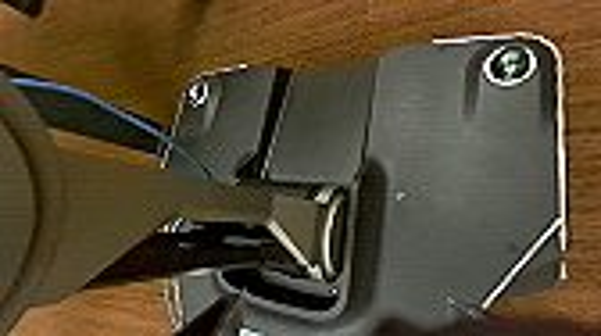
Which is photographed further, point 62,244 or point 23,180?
point 62,244

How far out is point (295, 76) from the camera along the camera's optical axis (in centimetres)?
62.6

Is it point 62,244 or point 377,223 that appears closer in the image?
point 62,244

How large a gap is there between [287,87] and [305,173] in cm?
18.7

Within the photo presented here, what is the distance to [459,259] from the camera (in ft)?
1.26

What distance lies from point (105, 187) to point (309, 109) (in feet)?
1.45

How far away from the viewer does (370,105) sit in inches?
19.35

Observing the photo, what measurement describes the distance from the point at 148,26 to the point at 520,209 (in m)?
1.05

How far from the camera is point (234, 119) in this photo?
60.6 cm

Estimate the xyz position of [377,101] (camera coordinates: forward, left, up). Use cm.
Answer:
(48.2, -11.6, 9.8)

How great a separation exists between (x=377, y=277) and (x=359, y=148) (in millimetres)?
194

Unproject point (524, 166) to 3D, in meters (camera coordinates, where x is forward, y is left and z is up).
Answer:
(0.384, -0.267, 0.001)

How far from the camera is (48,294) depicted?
160 millimetres

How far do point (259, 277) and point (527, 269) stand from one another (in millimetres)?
363

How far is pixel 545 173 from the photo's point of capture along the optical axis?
0.37 metres

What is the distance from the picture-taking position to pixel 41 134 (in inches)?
5.44

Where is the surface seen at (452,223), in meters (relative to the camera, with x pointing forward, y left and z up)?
(0.398, -0.188, -0.070)

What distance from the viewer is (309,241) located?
36.2 cm

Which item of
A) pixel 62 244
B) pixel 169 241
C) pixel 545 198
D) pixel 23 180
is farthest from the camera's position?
pixel 545 198

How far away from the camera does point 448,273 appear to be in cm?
38.3

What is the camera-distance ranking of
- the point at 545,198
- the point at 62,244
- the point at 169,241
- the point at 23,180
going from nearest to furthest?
the point at 23,180 < the point at 62,244 < the point at 169,241 < the point at 545,198

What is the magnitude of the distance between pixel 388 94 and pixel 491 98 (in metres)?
0.13

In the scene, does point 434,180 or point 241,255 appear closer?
point 241,255
